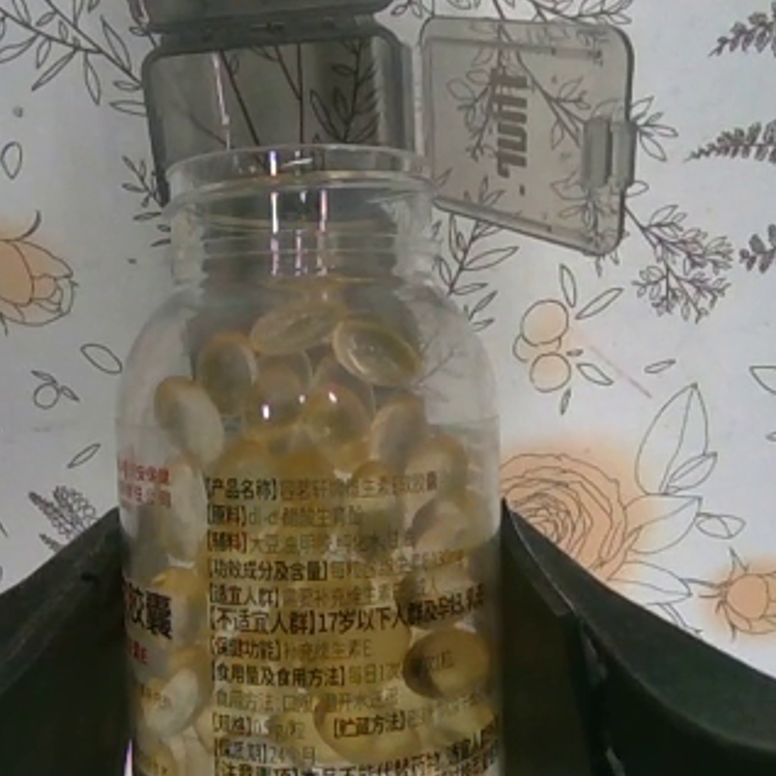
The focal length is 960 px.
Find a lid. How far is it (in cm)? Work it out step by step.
Position in the image: (530, 132)
Edges: (528, 23), (528, 233)
Size in the image = 233 - 23 = 210 px
Real size ≈ 2.7 cm
Distance from the camera = focal length · real size / size in the image = 960 · 2.7 / 210 = 12.3 cm
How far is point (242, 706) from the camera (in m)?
0.108
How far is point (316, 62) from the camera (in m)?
0.140
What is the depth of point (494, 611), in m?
0.121
